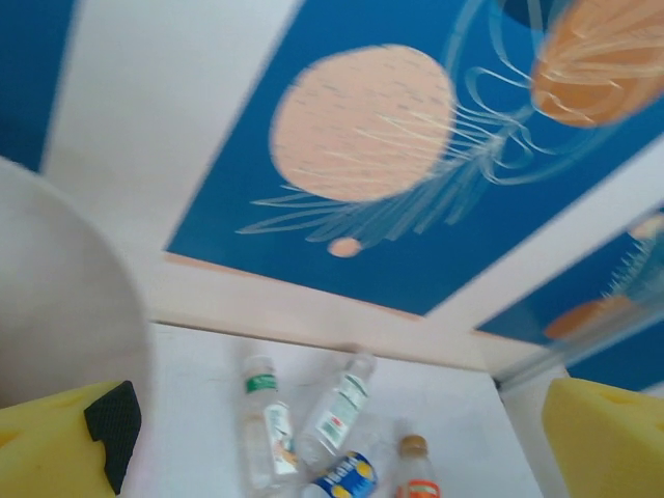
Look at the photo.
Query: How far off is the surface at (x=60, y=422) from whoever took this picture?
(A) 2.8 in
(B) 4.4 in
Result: (A)
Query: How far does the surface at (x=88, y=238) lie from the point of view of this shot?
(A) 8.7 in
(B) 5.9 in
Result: (A)
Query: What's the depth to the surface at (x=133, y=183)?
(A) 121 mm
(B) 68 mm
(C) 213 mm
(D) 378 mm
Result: (D)
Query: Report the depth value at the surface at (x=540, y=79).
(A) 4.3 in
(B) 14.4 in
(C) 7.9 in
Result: (B)
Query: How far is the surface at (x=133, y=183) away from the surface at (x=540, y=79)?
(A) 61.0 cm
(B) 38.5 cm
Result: (B)
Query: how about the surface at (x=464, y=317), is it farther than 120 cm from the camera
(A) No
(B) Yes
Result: (A)
